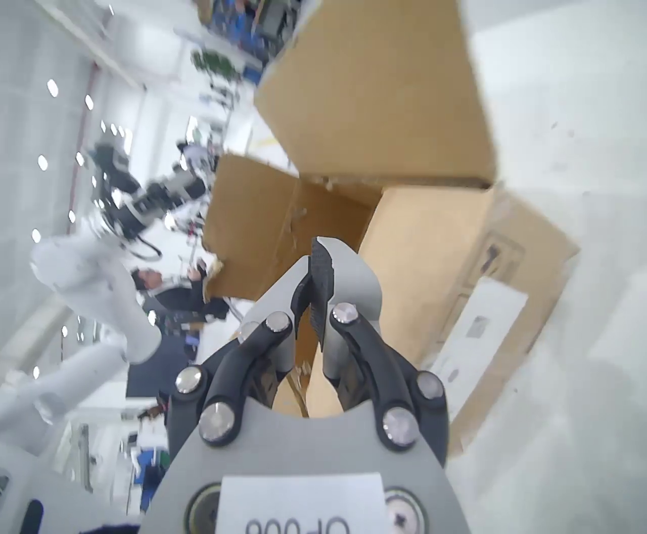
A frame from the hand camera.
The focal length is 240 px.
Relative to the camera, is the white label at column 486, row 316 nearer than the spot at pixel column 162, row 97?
yes

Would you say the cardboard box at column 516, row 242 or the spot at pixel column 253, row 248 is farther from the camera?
the spot at pixel column 253, row 248

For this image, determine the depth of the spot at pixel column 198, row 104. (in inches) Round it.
Maybe 253 in.

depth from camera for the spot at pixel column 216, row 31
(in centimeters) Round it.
That's 476 cm.

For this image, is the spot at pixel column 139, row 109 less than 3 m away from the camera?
no

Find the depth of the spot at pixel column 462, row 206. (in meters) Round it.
Around 0.14 m.

